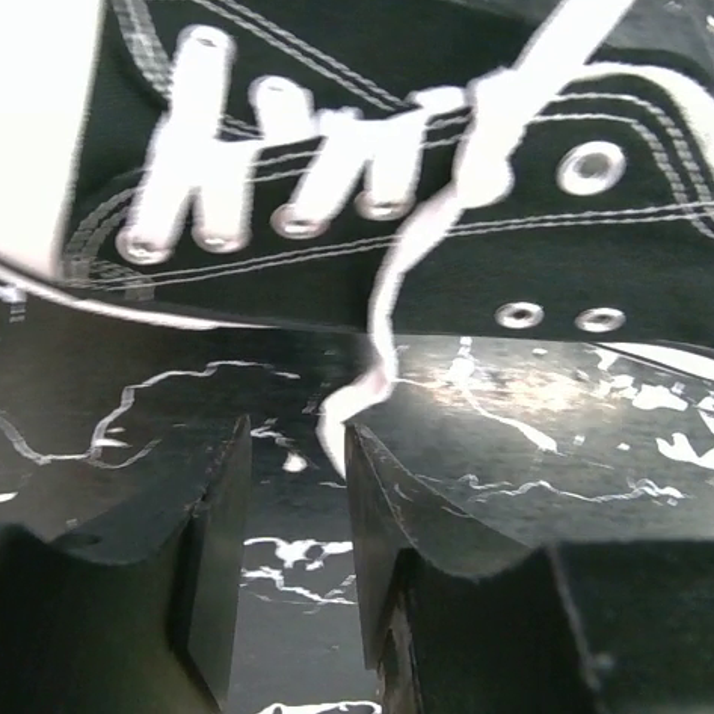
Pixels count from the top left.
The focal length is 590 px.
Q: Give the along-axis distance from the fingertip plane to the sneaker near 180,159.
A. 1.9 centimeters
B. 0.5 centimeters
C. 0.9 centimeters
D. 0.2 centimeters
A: A
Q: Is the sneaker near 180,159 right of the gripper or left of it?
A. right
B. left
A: B
